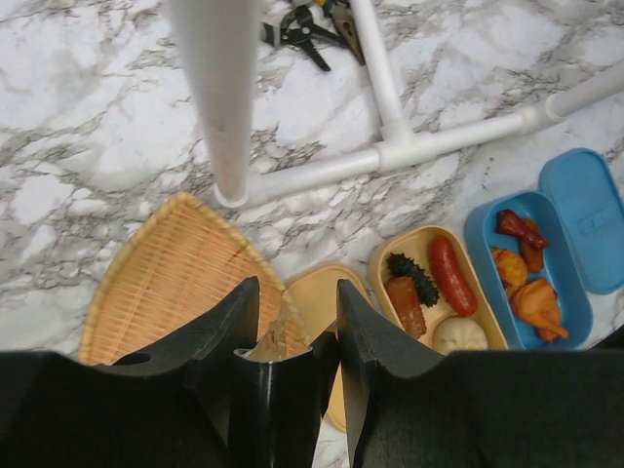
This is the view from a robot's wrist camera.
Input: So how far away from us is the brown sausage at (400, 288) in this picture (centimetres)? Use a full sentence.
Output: The brown sausage at (400, 288) lies at roughly 39.8 centimetres from the camera.
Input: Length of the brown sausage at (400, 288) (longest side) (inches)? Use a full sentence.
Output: The actual length of the brown sausage at (400, 288) is close to 2.7 inches.
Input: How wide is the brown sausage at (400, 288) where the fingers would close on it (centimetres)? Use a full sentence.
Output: The width of the brown sausage at (400, 288) is 2.8 centimetres.
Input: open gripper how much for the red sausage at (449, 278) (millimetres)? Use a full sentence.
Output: To grasp the red sausage at (449, 278), the gripper must open about 27 millimetres.
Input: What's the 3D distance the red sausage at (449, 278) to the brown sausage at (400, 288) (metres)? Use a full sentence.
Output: The distance of the red sausage at (449, 278) from the brown sausage at (400, 288) is about 0.062 metres.
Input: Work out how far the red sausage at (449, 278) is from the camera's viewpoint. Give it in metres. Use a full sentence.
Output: From where the picture was taken, the red sausage at (449, 278) is about 0.417 metres away.
